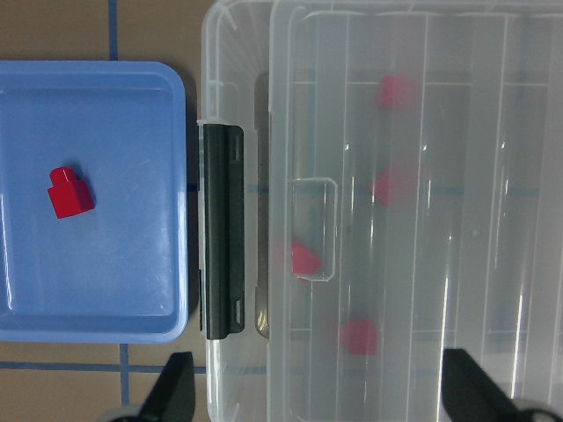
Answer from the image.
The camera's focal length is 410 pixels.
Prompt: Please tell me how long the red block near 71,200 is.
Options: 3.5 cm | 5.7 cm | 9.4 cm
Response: 5.7 cm

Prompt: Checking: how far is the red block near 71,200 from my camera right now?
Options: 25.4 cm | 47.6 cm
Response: 47.6 cm

